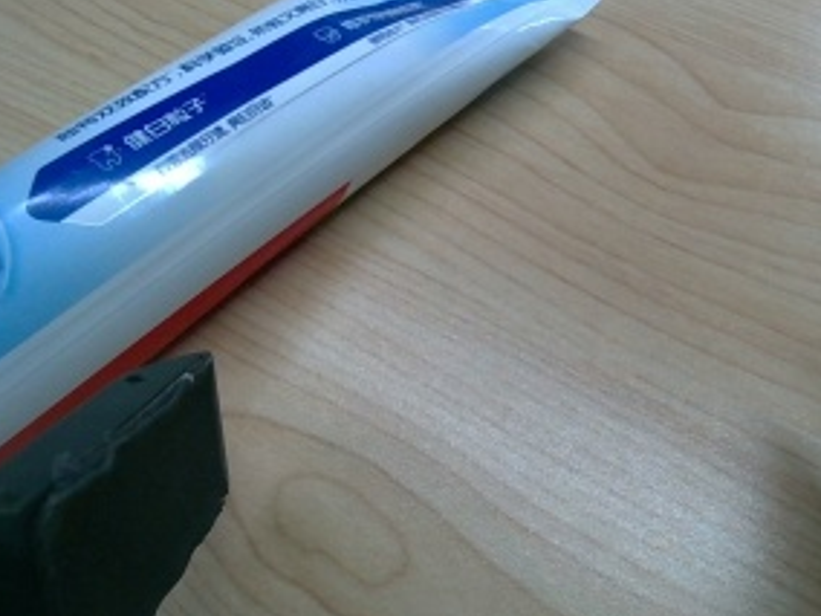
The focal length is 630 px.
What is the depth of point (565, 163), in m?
0.137
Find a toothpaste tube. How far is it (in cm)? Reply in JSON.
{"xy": [33, 287], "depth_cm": 9.3}
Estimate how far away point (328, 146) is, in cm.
11.7
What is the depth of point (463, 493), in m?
0.106
